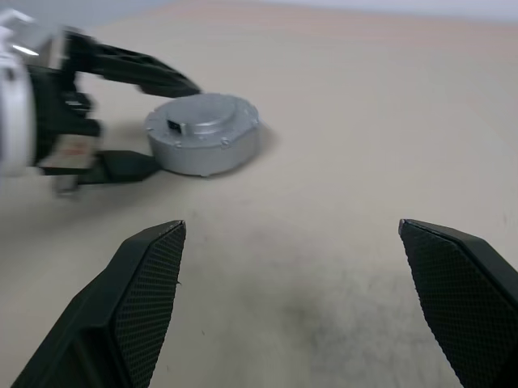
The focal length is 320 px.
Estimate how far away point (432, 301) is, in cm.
8.3
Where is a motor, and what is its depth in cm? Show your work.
Location: (205, 133)
Opposite edges: (149, 146), (261, 123)
Apparent span = sqrt((261 - 149)^2 + (146 - 123)^2) = 114 px
Actual span ≈ 9.1 cm
Distance from the camera = focal length * actual span / apparent span = 320 * 9.1 / 114 = 25.5 cm
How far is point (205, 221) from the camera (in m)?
0.216
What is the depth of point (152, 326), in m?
0.073
